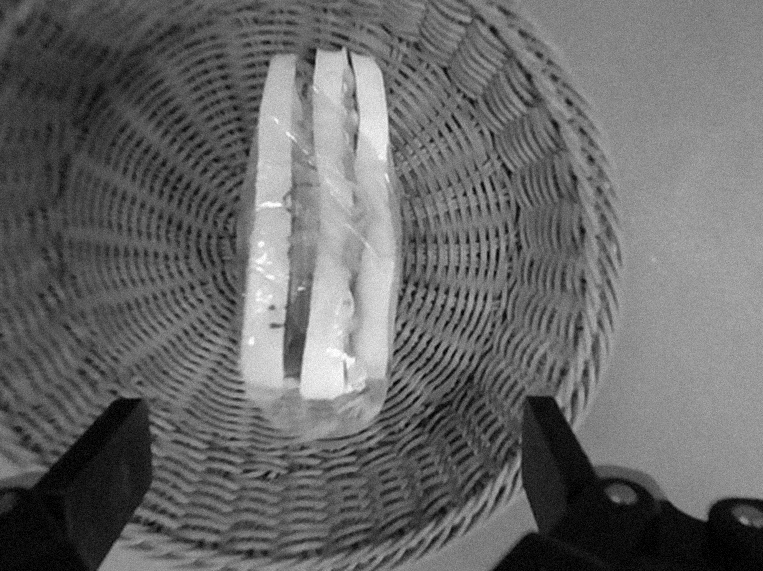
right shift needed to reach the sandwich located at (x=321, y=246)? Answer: No.
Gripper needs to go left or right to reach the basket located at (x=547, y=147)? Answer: right
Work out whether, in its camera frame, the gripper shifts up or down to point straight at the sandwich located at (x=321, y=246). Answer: up
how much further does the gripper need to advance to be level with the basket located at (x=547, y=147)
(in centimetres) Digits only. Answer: 11.0
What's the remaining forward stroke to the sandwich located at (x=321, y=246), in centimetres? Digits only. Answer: 5.5
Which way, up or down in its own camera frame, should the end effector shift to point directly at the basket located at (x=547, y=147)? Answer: up
